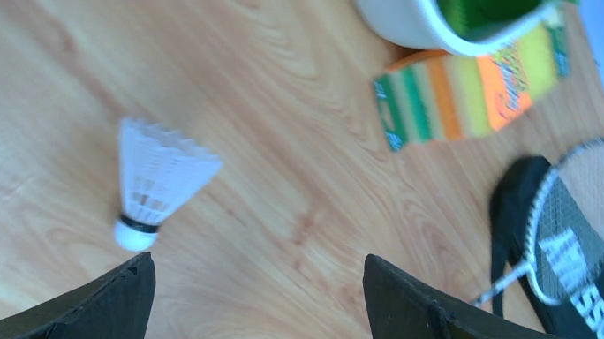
Prompt: If the aim is to nudge the feathery white shuttlecock located at (168, 167) so it ends up nearer the racket handle located at (518, 271), should the gripper contact the feathery white shuttlecock located at (168, 167) on its right or left side from the camera's perspective?
Response: Left.

Prompt: Held up as a printed transparency and seen from its reverse side, which side of the racket handle located at (518, 271) would the feathery white shuttlecock located at (168, 167) be on, left or right?
Response: Right.

